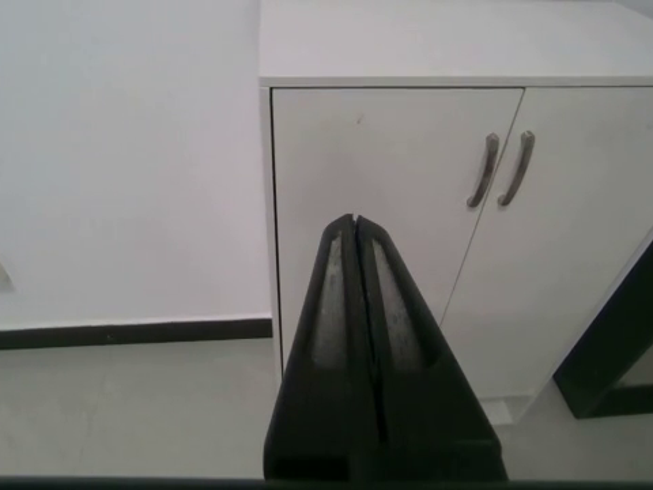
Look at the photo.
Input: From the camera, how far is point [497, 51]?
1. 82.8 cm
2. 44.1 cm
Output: 2
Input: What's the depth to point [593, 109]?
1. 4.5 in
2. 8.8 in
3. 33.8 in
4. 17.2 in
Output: 4
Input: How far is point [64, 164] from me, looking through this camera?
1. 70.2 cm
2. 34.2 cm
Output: 1
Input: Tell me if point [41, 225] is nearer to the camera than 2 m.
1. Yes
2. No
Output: 1
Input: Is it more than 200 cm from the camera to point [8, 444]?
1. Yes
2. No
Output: 2
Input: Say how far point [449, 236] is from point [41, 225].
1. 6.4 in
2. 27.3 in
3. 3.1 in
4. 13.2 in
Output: 2
